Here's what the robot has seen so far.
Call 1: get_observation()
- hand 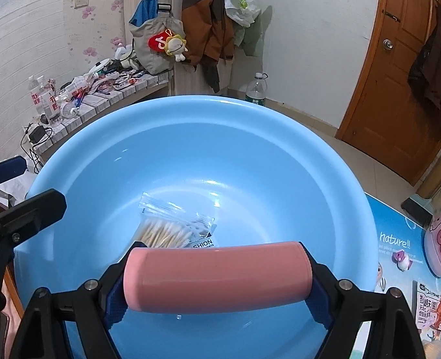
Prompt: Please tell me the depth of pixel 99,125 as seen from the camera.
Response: about 16 cm

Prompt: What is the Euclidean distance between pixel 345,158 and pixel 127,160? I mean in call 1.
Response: about 143 cm

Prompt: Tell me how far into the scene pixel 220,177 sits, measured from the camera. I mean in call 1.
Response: about 23 cm

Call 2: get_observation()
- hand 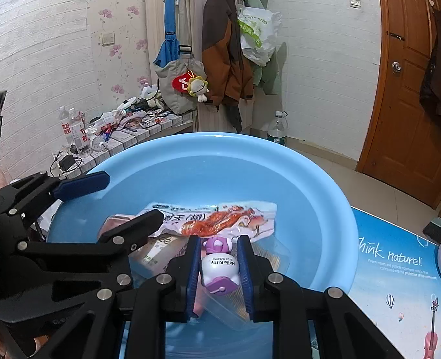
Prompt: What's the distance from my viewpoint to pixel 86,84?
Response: about 85 cm

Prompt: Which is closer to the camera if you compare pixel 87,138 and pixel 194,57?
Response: pixel 87,138

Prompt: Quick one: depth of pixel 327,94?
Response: about 121 cm

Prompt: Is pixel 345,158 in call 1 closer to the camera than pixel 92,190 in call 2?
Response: no

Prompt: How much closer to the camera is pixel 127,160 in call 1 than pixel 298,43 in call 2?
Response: 93 cm

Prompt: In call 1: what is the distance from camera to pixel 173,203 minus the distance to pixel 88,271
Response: about 9 cm

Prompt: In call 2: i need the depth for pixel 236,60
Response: about 90 cm

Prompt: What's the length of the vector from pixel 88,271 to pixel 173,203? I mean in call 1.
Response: about 12 cm

